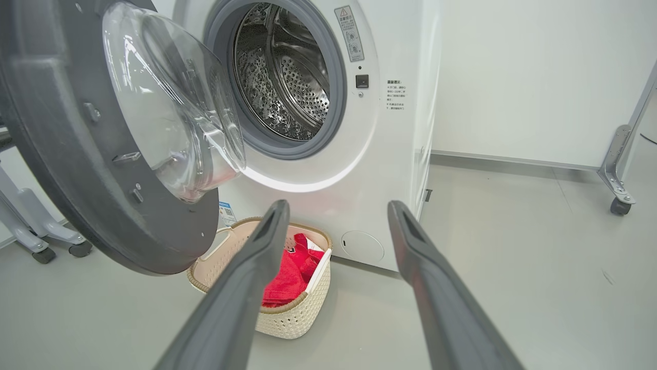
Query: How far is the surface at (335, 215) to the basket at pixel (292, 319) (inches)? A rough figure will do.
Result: About 9 inches, straight-line.
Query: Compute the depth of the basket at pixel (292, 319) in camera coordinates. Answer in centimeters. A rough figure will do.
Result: Somewhere near 44 centimeters.
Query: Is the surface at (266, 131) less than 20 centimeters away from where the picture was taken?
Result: No.
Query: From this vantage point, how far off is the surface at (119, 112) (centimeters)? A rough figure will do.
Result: I'd say 22 centimeters.
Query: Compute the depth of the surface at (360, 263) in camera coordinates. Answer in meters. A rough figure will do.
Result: It's roughly 0.64 meters from the lens.
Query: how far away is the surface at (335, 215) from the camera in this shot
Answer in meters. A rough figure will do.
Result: Depth: 0.57 meters.
